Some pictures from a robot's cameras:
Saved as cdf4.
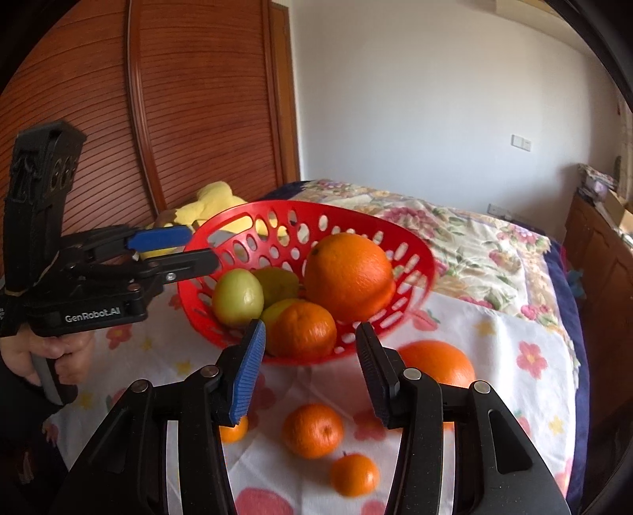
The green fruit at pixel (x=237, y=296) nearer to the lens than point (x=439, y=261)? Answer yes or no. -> yes
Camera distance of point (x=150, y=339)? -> 25.1 cm
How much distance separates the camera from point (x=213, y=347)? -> 24.7 cm
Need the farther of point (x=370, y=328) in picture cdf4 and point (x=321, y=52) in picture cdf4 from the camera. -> point (x=321, y=52) in picture cdf4
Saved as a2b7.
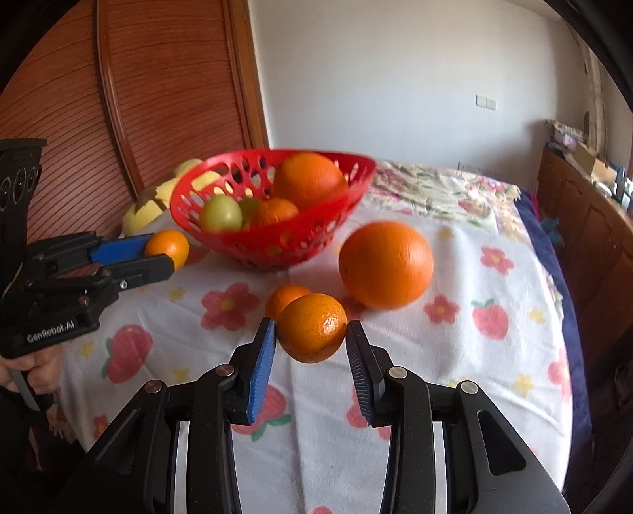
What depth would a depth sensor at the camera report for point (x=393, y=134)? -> 172.6 cm
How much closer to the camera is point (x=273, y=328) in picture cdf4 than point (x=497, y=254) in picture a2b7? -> 8.7 cm
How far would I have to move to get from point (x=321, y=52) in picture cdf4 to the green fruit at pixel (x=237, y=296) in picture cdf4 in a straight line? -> 224.9 cm
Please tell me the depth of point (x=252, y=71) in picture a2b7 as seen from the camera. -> 165.5 cm
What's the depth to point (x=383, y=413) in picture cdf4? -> 6.6 cm
